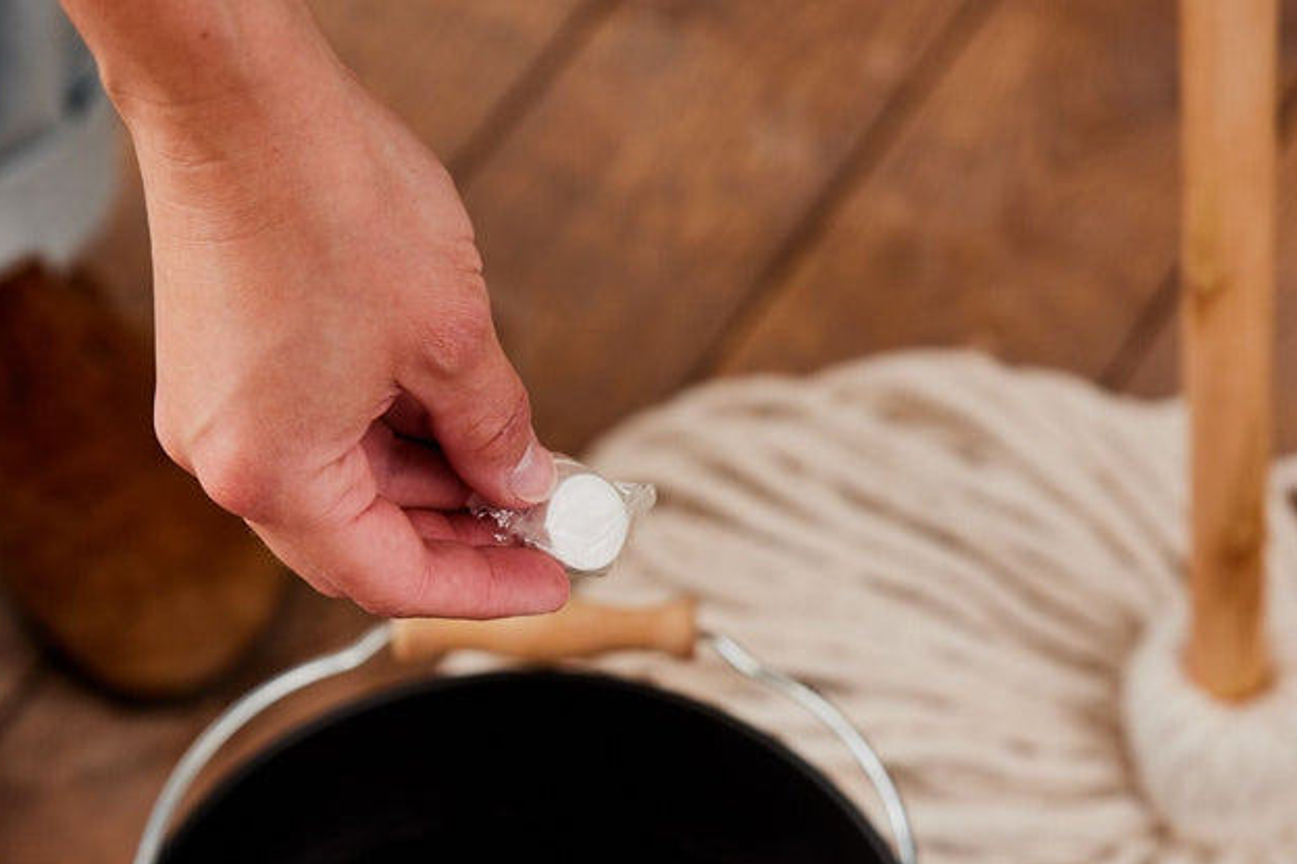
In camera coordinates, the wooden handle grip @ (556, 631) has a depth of 1180 mm.
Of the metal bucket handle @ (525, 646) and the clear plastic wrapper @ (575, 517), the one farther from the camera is the metal bucket handle.
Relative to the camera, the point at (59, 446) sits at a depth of 1498 mm.
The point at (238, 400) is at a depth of 930 mm.
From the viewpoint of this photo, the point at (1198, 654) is 1381 mm away.
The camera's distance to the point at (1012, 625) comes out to 1493 mm.
